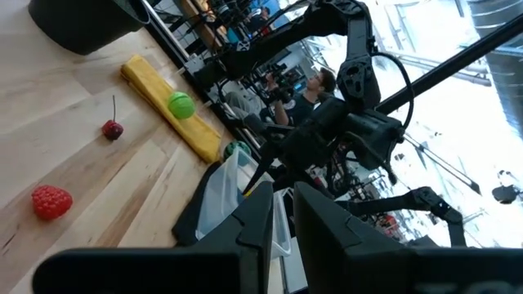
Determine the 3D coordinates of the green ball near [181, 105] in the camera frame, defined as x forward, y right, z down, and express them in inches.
19.3, -6.0, -3.2
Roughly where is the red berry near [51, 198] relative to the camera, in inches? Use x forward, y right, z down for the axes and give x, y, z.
8.0, -6.5, 1.5
